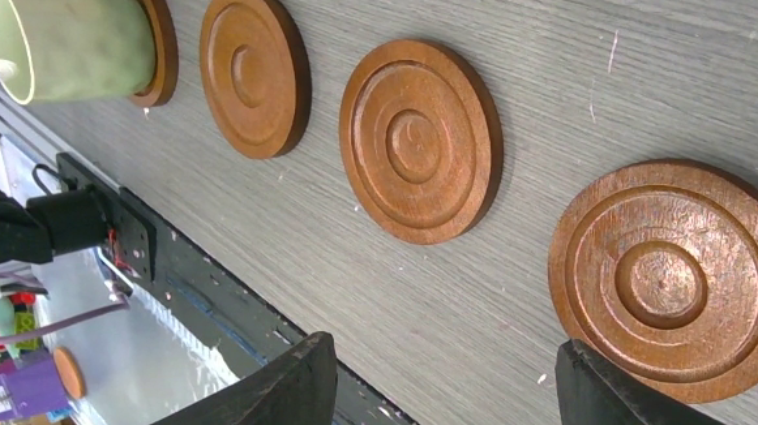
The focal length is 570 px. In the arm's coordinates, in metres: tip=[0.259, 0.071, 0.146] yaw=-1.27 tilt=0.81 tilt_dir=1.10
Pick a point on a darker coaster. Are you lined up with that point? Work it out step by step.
Darker coaster: pixel (676, 274)
Spot straight below the gripper: (625, 241)
Error right in the picture: about 0.024 m
Error up in the picture: about -0.012 m
Picture right, in the arm's axes = (cos(yaw), sin(yaw)) = (cos(-1.27), sin(-1.27)) = (0.296, -0.955)
Picture up, in the arm's axes = (-sin(yaw), cos(yaw)) = (0.955, 0.296)
Move = error right * picture right + error up * picture up = 0.024 * (0.296, -0.955) + (-0.012) * (0.955, 0.296) = (-0.004, -0.026) m
New position = tip + move = (0.259, 0.071) + (-0.004, -0.026) = (0.255, 0.045) m
Distance to move = sqrt((-0.004)^2 + (-0.026)^2) = 0.026 m
Lined up (within 0.02 m)? 0.026 >= 0.02, so no
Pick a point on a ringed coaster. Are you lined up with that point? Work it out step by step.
Ringed coaster: pixel (253, 59)
Spot straight below the gripper: (625, 241)
Error right in the picture: about -0.260 m
Error up in the picture: about 0.079 m
Picture right, in the arm's axes = (cos(yaw), sin(yaw)) = (cos(-1.27), sin(-1.27)) = (0.296, -0.955)
Picture up, in the arm's axes = (-sin(yaw), cos(yaw)) = (0.955, 0.296)
Move = error right * picture right + error up * picture up = -0.260 * (0.296, -0.955) + 0.079 * (0.955, 0.296) = (-0.002, 0.272) m
New position = tip + move = (0.259, 0.071) + (-0.002, 0.272) = (0.257, 0.343) m
Distance to move = sqrt((-0.002)^2 + 0.272^2) = 0.272 m
Lined up (within 0.02 m)? 0.272 >= 0.02, so no
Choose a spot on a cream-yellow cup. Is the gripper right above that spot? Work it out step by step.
Cream-yellow cup: pixel (65, 29)
Spot straight below the gripper: (625, 241)
Error right in the picture: about -0.383 m
Error up in the picture: about 0.100 m
Picture right, in the arm's axes = (cos(yaw), sin(yaw)) = (cos(-1.27), sin(-1.27)) = (0.296, -0.955)
Picture up, in the arm's axes = (-sin(yaw), cos(yaw)) = (0.955, 0.296)
Move = error right * picture right + error up * picture up = -0.383 * (0.296, -0.955) + 0.100 * (0.955, 0.296) = (-0.018, 0.395) m
New position = tip + move = (0.259, 0.071) + (-0.018, 0.395) = (0.241, 0.466) m
Distance to move = sqrt((-0.018)^2 + 0.395^2) = 0.395 m
Lined up (within 0.02 m)? 0.395 >= 0.02, so no
